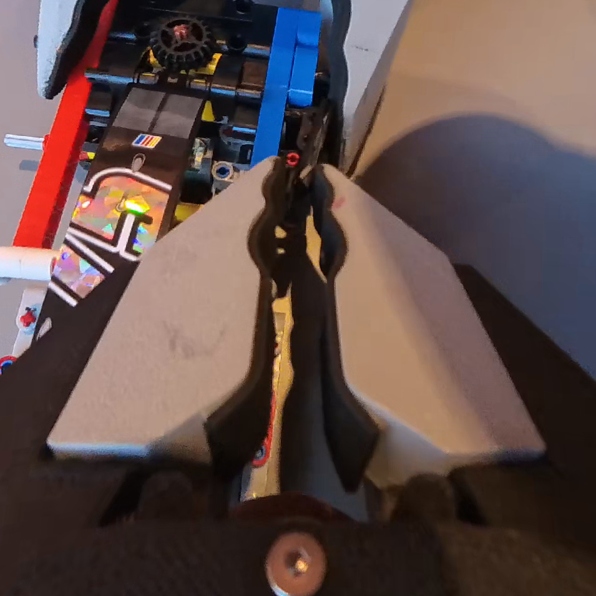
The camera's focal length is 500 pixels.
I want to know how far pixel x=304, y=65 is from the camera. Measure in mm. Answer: 157 millimeters
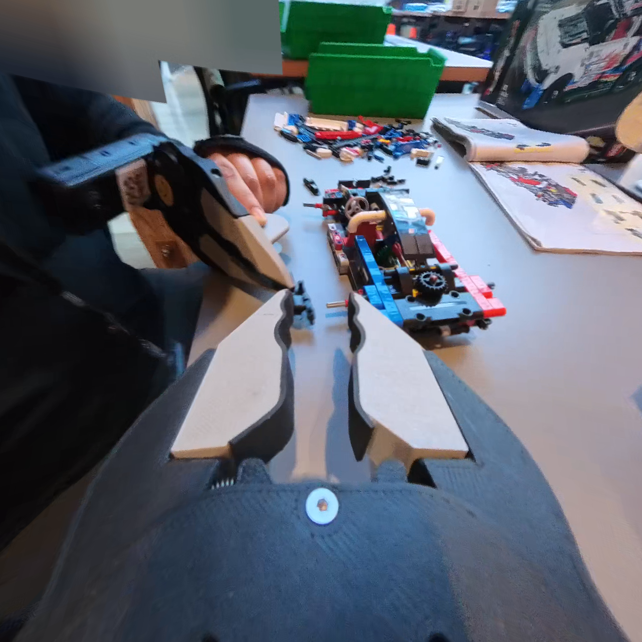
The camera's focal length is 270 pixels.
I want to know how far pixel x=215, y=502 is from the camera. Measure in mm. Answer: 50 millimeters
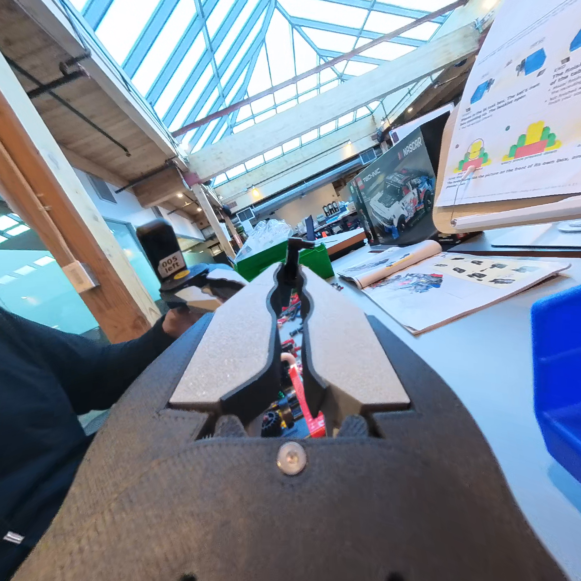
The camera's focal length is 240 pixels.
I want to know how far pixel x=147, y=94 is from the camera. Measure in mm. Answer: 4330 millimeters
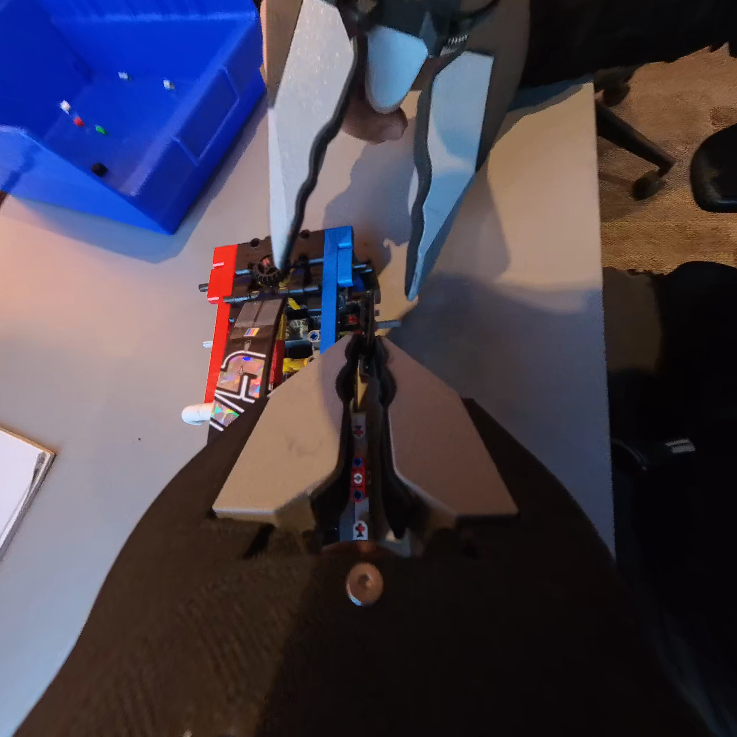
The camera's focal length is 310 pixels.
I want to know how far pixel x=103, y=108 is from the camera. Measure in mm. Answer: 356 millimeters
